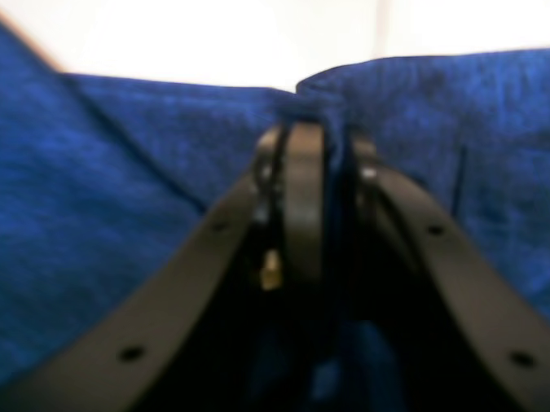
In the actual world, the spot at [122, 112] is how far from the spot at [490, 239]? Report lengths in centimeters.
It comes to 10 centimeters.
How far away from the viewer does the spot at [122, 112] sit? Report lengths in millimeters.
The spot at [122, 112] sits about 124 millimeters away.
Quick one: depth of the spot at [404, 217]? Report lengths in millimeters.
Roughly 82 millimeters.
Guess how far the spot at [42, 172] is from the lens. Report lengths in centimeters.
Close to 13 centimeters.
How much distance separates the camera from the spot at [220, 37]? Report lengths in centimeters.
It's about 13 centimeters away.
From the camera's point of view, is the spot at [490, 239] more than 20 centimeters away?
No.
